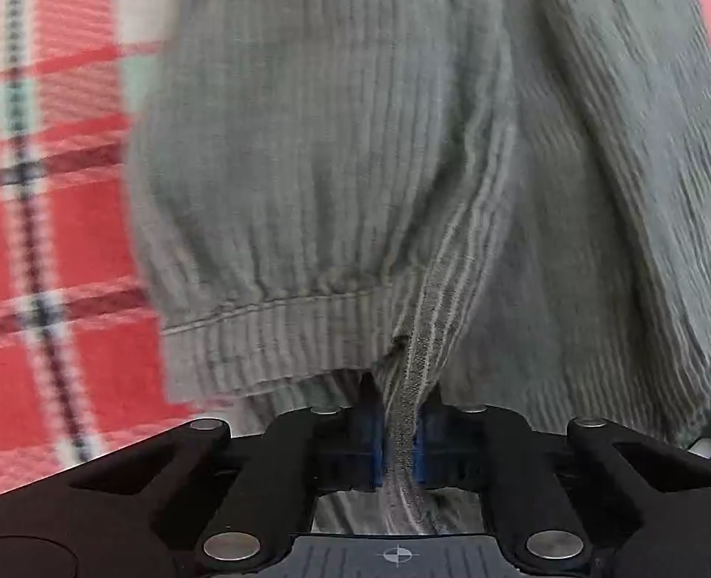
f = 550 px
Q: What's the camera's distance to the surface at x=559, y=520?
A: Around 6.4 cm.
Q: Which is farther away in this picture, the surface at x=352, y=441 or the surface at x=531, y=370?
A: The surface at x=531, y=370.
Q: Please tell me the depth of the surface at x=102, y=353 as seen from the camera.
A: Around 17.4 cm.
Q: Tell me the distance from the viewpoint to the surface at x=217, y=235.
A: Around 13.5 cm.
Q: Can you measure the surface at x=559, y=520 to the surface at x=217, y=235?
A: Around 10.4 cm.
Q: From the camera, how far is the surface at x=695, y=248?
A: Around 21.4 cm.
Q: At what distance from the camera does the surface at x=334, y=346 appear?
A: Around 13.7 cm.
